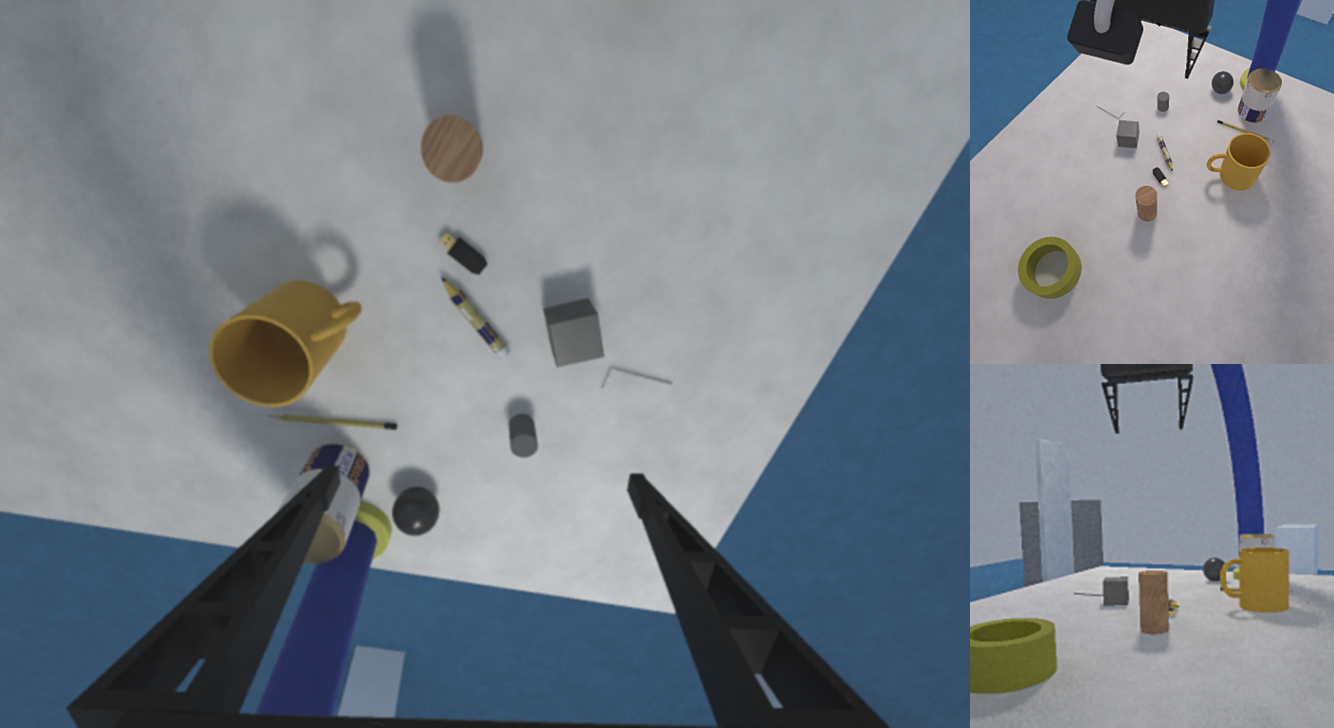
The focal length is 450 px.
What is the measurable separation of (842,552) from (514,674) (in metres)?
1.250

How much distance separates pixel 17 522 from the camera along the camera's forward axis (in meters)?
1.421

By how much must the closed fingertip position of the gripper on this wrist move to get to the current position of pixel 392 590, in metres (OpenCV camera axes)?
(-0.321, 0.745, 1.393)

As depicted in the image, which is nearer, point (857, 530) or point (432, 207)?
point (432, 207)

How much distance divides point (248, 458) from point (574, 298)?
41.7 cm

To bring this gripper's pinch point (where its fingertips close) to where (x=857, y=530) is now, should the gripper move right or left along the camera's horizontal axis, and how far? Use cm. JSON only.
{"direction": "right", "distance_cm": 118.2}

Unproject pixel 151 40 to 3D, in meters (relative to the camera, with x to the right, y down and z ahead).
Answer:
(-0.261, -0.253, 0.349)

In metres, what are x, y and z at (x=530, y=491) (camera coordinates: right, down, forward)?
(0.057, 0.156, 0.548)

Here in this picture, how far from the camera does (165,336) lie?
1.509 ft

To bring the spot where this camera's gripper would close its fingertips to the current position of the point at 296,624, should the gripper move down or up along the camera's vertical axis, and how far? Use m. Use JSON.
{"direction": "down", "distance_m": 0.206}

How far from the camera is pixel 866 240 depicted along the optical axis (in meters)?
0.413

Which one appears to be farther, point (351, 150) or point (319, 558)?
point (319, 558)

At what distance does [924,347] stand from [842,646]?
124.9 centimetres

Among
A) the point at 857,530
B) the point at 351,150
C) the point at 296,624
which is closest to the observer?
the point at 351,150

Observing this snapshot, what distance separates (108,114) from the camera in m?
0.372

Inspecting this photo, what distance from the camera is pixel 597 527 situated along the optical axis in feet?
1.883

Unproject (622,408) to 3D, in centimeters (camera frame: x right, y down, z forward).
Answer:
(15.3, 5.0, 49.5)

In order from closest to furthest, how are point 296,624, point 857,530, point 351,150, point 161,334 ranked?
point 351,150 < point 296,624 < point 161,334 < point 857,530

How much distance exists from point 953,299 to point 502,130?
1322 mm

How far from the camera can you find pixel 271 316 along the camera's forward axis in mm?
350

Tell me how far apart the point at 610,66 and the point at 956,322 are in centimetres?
131.0

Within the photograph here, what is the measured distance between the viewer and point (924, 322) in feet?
3.624

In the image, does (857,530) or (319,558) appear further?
(857,530)

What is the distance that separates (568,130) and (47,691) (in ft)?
9.284

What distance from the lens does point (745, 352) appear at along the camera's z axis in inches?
18.26

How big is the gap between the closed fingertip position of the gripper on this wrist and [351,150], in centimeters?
33.7

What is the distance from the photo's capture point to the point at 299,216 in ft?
1.334
